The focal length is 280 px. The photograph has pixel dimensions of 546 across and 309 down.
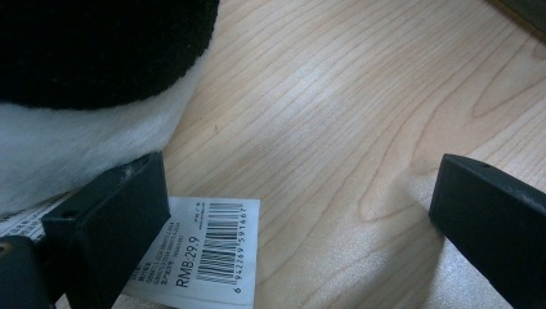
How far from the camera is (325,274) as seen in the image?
8.8cm

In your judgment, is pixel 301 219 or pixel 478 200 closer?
pixel 478 200

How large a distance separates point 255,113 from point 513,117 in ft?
0.346

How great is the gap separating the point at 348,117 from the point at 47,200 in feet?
0.341

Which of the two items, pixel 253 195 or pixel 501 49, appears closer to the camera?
pixel 253 195

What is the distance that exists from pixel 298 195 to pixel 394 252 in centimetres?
3.7

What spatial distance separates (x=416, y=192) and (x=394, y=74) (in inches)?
2.13

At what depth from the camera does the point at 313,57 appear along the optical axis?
12.6 centimetres

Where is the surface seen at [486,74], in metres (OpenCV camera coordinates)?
(0.095, -0.036, 0.123)

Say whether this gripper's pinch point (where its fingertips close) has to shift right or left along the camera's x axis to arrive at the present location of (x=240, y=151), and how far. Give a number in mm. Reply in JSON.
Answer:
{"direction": "left", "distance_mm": 22}

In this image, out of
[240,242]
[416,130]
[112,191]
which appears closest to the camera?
[112,191]

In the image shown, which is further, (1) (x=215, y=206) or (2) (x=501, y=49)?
(2) (x=501, y=49)

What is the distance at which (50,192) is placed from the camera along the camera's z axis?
2.94 inches

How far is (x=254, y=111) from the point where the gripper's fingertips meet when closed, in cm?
3.0

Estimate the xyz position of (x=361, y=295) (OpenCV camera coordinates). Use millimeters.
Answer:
(27, 43, 86)

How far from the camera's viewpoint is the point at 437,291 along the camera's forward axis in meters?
0.086

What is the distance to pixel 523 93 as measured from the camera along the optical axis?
11.9 centimetres

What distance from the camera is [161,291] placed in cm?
7.7

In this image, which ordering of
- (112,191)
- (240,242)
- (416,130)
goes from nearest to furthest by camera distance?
(112,191) < (240,242) < (416,130)

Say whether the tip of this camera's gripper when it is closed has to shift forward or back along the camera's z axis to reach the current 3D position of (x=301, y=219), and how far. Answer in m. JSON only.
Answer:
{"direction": "back", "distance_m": 0.018}

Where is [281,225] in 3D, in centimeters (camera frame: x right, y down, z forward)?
(0.3, 2.4, 9.5)

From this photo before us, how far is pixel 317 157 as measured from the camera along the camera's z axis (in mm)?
106

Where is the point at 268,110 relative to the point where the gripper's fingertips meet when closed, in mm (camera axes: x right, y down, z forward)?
(-11, -26, 1)

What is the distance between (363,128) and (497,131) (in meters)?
0.054

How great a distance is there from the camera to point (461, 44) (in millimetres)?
130

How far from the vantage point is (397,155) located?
10.6cm

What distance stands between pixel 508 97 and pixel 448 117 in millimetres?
30
